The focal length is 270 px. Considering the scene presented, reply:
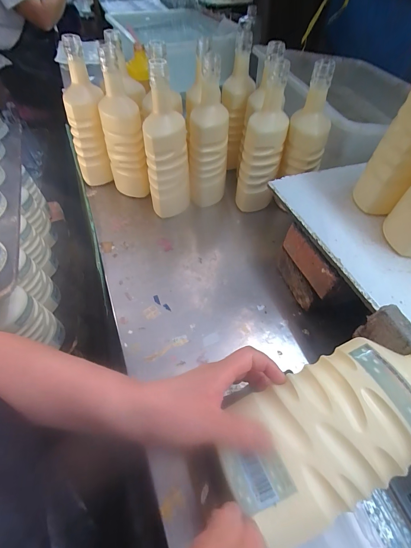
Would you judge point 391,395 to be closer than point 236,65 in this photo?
Yes

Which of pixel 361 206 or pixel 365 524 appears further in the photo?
pixel 361 206

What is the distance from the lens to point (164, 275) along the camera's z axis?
476 mm

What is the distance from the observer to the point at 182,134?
45.6 cm

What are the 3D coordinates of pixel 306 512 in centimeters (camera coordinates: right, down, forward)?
(7.4, 17.4, 20.1)

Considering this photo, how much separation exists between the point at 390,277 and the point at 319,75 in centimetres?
32.2

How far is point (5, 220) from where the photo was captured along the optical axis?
51.8cm

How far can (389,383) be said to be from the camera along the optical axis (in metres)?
0.218

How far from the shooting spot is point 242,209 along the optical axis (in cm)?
58.9

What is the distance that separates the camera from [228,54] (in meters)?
0.792

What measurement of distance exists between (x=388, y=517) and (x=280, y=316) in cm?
25.3

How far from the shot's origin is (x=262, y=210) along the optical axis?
589 mm

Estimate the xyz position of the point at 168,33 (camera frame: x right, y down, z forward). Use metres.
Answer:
(-0.104, -0.682, 0.777)

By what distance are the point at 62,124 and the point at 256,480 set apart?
1330 mm

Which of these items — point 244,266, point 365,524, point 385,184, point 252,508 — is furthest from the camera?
point 244,266

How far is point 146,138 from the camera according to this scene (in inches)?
17.56

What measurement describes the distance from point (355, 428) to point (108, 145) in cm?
56.4

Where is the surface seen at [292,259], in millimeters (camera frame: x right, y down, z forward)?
(138, -24, 436)

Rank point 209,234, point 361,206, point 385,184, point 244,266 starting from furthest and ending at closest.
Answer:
point 209,234
point 244,266
point 361,206
point 385,184

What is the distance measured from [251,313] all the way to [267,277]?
0.085 m

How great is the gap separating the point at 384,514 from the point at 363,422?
7.00 inches

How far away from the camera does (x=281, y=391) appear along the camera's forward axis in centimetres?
25.4

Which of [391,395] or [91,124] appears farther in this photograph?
[91,124]
